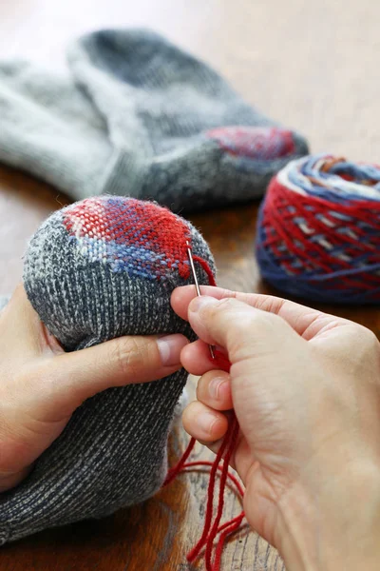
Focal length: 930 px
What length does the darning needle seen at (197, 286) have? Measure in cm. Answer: About 5.0 centimeters.
